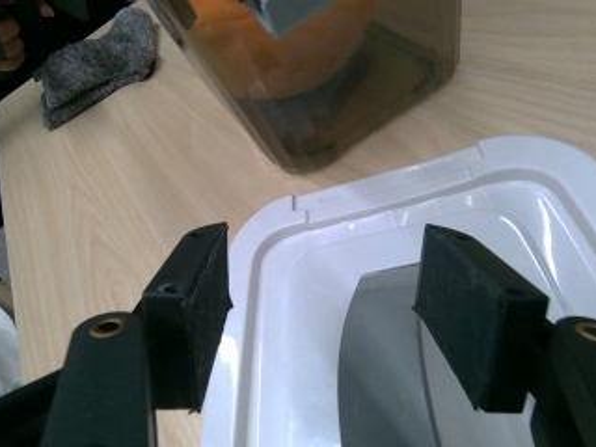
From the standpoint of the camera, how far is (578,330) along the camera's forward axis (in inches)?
2.64

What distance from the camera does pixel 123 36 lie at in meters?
0.45

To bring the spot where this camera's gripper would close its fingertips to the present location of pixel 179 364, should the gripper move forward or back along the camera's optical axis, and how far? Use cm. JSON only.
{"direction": "back", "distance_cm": 4.1}

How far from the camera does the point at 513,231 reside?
0.560 ft

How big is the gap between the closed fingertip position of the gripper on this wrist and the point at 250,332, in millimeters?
77

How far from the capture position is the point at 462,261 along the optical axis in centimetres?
8.3

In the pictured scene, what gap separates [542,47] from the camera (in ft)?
0.74

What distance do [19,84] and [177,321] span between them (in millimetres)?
708

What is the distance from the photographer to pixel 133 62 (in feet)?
1.30

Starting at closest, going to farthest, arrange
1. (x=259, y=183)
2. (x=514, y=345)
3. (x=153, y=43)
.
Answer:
(x=514, y=345) < (x=259, y=183) < (x=153, y=43)

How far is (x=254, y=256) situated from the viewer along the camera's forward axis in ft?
0.64

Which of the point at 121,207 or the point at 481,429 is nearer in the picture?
the point at 481,429

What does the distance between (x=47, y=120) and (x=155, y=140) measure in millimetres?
175

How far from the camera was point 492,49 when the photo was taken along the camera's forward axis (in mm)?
240

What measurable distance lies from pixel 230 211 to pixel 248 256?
54mm

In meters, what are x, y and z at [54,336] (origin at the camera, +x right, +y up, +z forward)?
(-0.146, -0.068, 0.236)

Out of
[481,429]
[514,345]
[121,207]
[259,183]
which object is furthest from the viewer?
[121,207]

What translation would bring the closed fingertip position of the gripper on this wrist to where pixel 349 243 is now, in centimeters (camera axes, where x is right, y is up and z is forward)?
(2.0, -0.3, 8.6)

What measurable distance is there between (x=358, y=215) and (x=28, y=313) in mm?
223

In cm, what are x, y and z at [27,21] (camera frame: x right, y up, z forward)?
(-27.9, 20.8, 40.4)

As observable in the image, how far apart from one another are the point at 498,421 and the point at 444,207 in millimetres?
100

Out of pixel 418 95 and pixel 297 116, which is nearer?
pixel 297 116

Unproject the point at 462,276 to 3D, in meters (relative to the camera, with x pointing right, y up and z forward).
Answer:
(0.033, -0.011, 0.083)

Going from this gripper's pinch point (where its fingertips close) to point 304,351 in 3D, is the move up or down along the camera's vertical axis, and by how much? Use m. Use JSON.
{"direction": "down", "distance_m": 0.048}

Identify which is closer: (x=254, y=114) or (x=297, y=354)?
(x=297, y=354)

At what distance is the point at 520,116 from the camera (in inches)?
8.04

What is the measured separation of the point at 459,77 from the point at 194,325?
0.734 feet
